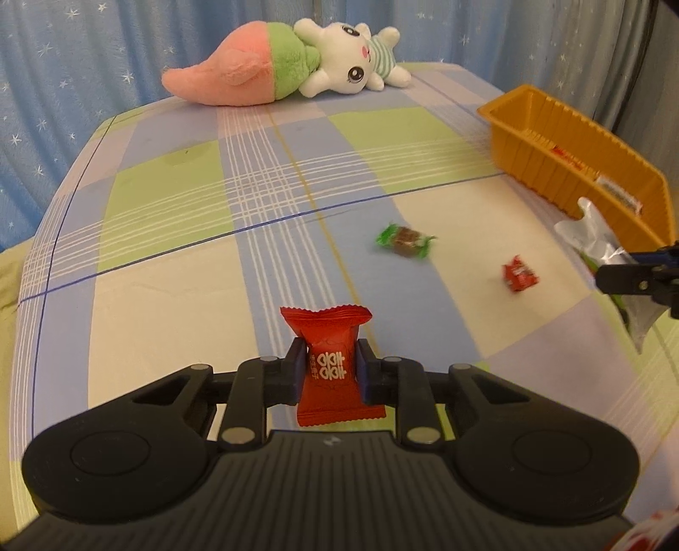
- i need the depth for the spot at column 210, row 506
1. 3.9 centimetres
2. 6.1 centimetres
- 1. 3.9 centimetres
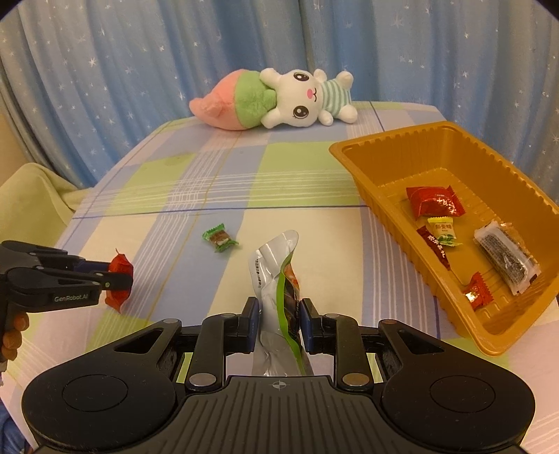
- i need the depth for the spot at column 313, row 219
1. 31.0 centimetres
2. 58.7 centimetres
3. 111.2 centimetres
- 1. 31.0 centimetres
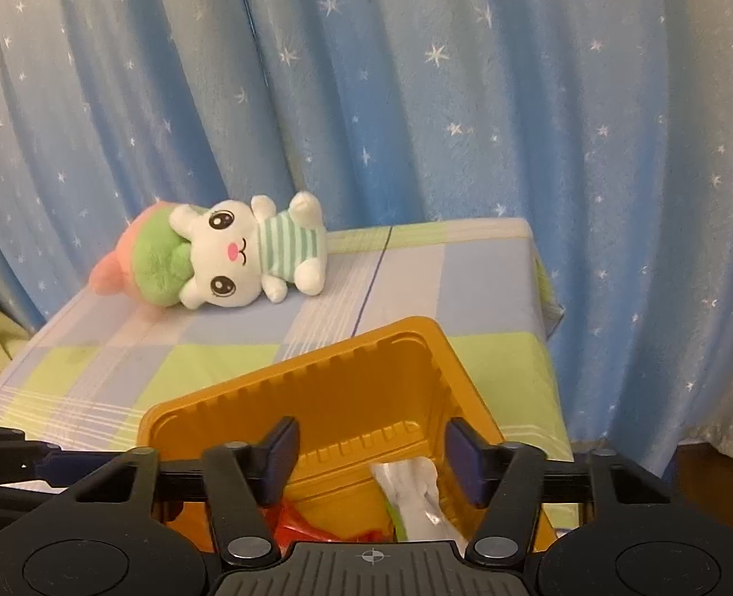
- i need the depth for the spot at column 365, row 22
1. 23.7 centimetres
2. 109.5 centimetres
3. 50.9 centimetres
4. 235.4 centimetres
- 3. 50.9 centimetres
